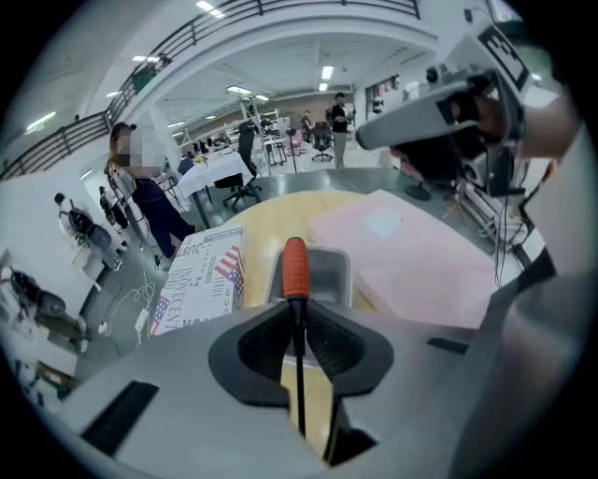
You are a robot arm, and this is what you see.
The estimated depth of the screwdriver seen at (295, 270) from the camera is 11.6 centimetres.
Looking at the container seen at (330, 274) and the spot at pixel (415, 184), the one further back is the spot at pixel (415, 184).
The depth gap between the spot at pixel (343, 203) and the farther spot at pixel (399, 184) is 148.5 centimetres.
From the viewpoint of this photo, the spot at pixel (194, 219) is 198.3 centimetres away.
Of the two, the spot at pixel (359, 270) and the spot at pixel (200, 158), the farther is the spot at pixel (200, 158).
Taking depth into account, the screwdriver seen at (295, 270) and the container seen at (330, 274) are 8.7 centimetres apart.
The distance from the camera to the spot at pixel (311, 173) comes out to 257.0 centimetres.
